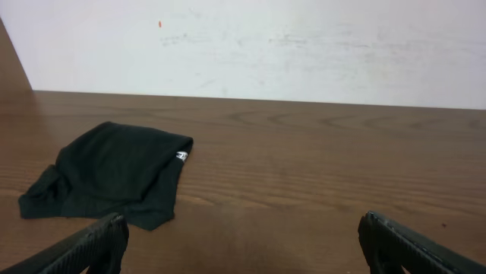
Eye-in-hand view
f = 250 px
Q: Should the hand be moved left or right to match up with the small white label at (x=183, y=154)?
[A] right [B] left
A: B
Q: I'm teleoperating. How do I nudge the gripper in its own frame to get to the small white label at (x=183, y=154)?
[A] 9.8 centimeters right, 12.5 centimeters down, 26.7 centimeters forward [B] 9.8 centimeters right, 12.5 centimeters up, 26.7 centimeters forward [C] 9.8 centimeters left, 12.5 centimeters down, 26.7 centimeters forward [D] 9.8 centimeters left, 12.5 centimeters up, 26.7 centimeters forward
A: C
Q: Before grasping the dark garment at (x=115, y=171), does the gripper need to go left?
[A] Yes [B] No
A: A
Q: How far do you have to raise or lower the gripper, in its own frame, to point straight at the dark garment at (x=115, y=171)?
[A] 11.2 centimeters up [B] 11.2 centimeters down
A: B
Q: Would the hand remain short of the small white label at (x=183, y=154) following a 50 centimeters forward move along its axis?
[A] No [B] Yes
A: A
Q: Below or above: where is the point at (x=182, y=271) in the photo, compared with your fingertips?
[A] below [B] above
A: A
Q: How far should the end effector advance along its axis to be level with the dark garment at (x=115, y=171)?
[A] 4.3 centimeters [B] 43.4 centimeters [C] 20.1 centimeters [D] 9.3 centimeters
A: C
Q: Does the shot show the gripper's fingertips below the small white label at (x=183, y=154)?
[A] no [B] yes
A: B
